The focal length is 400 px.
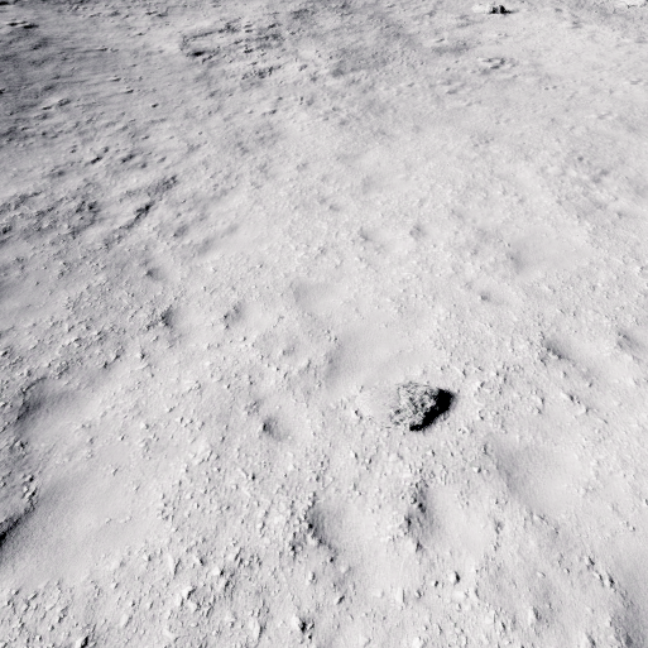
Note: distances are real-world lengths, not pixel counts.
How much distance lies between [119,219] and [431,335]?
6.99 meters

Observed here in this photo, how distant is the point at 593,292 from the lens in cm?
666

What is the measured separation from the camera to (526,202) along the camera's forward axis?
29.3 ft

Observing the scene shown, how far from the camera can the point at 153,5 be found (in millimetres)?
21776

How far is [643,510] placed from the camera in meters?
4.07

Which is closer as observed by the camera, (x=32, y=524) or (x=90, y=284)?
(x=32, y=524)

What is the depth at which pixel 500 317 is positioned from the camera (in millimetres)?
6352

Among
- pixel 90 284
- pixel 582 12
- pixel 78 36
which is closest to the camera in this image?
pixel 90 284

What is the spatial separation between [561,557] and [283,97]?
15697 millimetres

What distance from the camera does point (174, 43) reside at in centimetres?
1831

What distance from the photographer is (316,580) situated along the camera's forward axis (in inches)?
149

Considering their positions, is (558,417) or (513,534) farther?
(558,417)

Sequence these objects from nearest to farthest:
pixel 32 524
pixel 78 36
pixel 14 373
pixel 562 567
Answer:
pixel 562 567
pixel 32 524
pixel 14 373
pixel 78 36

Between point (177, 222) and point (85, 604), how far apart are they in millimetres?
7107

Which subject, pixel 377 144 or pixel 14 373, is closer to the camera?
pixel 14 373

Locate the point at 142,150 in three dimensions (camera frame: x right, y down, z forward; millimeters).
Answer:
(-4883, -4632, 11215)

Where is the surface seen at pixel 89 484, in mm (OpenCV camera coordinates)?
(-2630, 1810, 4531)

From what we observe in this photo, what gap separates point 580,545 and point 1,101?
16733 millimetres

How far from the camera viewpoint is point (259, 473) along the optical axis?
15.2 ft

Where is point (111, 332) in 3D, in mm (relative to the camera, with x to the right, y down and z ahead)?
(-3303, 154, 6391)

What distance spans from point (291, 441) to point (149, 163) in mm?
9015

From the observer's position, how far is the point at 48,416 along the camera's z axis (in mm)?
5192

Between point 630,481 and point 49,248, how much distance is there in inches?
383
